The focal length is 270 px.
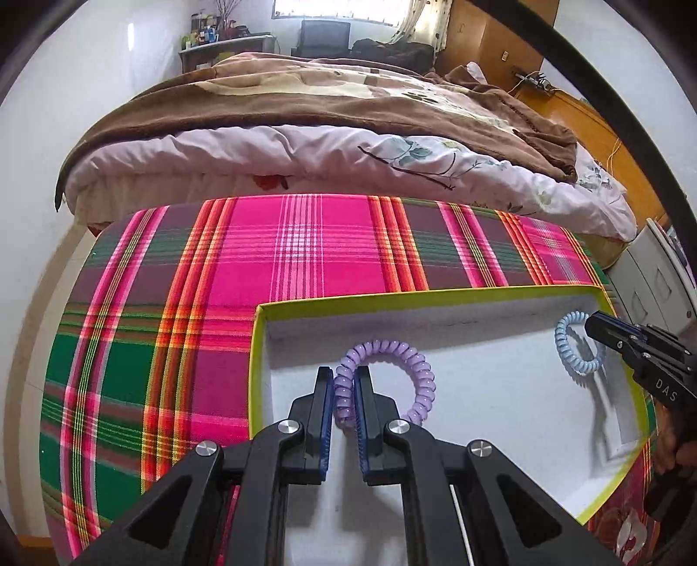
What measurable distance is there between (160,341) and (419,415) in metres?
0.149

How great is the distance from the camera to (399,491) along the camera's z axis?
103mm

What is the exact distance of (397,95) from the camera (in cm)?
68.8

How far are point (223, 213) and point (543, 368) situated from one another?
270 millimetres

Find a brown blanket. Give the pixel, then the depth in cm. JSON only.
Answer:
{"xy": [326, 100], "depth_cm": 52.0}

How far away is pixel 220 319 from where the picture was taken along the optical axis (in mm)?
144

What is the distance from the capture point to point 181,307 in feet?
0.471

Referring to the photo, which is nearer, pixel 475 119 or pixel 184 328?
pixel 184 328

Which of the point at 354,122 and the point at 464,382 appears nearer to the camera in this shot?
the point at 464,382

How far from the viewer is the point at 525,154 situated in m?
0.596

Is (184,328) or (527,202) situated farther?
(527,202)

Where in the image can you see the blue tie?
[566, 350]

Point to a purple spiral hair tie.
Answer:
(416,370)

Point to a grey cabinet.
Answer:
(662, 283)

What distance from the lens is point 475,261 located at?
0.643 ft

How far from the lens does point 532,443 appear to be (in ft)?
0.386

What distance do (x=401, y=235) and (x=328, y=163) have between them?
0.950ft

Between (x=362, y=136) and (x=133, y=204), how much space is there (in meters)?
0.467

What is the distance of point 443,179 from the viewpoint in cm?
43.6

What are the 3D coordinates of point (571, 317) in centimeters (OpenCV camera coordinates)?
(19.0, 1.0, 16.5)

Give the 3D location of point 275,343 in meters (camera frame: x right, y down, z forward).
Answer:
(-0.035, 0.020, 0.131)
